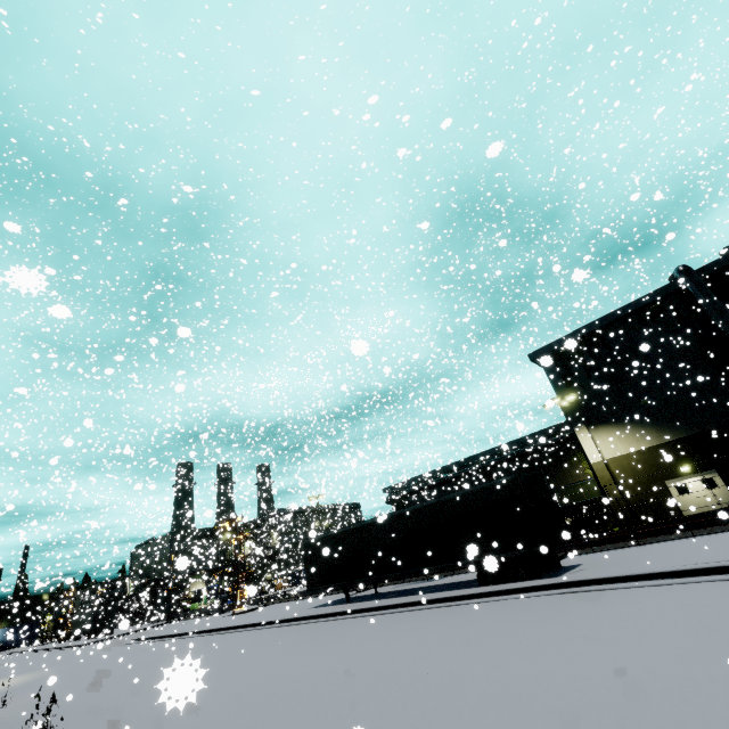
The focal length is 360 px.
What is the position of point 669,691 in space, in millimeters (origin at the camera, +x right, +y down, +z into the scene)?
(3772, 4053, 4512)

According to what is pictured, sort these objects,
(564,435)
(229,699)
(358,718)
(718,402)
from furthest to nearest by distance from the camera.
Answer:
(564,435) → (718,402) → (229,699) → (358,718)

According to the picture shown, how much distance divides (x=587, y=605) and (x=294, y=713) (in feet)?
24.9

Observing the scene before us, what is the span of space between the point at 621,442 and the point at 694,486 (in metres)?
4.98

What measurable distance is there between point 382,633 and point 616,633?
23.9ft

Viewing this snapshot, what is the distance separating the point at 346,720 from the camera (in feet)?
19.3

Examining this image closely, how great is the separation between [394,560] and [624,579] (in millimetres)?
10202

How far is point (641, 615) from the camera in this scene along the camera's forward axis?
7625 millimetres

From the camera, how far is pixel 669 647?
228 inches

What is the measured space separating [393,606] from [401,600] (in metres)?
0.41

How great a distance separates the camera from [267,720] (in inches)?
263

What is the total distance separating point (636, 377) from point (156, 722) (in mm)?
34540

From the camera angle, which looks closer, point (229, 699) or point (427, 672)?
point (427, 672)

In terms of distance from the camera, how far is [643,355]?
2933cm

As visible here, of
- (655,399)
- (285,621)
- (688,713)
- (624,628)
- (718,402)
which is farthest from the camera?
(655,399)

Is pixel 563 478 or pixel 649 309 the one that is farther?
pixel 563 478

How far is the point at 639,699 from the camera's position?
4.49 meters

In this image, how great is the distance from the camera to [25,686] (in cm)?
1888

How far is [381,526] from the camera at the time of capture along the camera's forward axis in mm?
19031

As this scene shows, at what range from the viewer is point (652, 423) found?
91.7 feet

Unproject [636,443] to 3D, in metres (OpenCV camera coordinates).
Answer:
(21.15, 6.16, 28.38)

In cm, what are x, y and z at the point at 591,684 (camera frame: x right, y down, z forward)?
(323, 455, 519)
